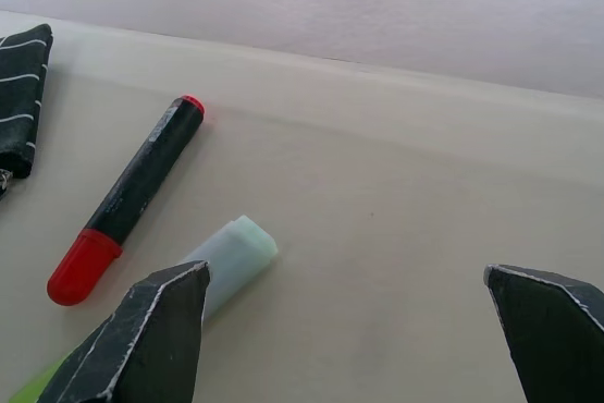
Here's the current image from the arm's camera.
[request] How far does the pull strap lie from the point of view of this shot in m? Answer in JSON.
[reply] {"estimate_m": 0.228}
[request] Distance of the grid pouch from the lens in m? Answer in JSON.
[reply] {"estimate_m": 0.265}
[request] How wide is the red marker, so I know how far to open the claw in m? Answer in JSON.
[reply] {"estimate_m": 0.017}
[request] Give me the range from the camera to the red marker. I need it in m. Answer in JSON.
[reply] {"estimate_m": 0.184}
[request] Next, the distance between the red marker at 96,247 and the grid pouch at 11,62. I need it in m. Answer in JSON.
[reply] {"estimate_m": 0.168}
